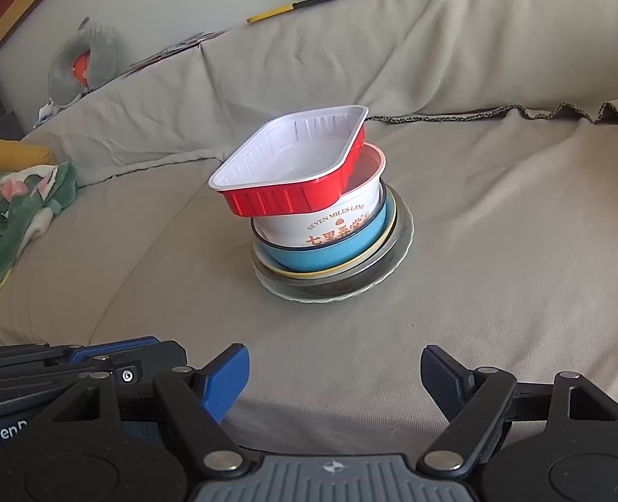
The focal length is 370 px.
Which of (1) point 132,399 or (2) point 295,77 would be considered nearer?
(1) point 132,399

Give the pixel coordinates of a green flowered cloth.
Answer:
[9,220]

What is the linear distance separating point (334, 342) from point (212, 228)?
1.105ft

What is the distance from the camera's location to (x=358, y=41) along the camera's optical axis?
2.176ft

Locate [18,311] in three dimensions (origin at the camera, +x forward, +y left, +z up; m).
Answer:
(0.640, 0.648, -0.126)

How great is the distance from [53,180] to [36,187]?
6.1 centimetres

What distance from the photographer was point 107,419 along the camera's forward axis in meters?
0.066

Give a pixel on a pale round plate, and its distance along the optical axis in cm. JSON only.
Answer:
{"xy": [399, 245], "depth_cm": 37.0}

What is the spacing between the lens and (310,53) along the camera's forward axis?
2.329 feet

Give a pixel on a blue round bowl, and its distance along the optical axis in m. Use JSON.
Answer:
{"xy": [324, 257], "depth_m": 0.337}

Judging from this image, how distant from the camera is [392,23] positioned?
24.38 inches

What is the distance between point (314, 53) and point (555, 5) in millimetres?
504

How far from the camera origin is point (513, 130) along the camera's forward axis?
55.1 cm

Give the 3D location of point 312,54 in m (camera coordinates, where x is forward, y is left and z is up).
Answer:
(0.709, -0.001, 0.411)

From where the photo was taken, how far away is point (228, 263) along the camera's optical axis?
1.719 ft

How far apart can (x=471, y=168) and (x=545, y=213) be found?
5.56 inches

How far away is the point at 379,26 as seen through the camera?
63.2cm

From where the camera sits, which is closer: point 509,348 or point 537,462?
point 537,462

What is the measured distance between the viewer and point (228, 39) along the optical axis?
0.748 metres
